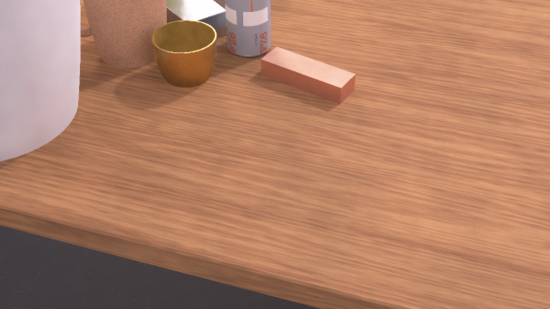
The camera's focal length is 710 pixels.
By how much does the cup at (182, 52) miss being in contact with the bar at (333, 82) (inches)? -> 2.0
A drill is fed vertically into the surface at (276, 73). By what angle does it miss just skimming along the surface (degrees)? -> 0
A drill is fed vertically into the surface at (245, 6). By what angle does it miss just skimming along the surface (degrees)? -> 0
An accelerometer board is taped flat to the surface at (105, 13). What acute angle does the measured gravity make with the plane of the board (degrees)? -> 2
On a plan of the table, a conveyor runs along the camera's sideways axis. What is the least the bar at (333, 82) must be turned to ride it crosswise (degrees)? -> 57
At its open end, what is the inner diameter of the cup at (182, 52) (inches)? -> 2.7
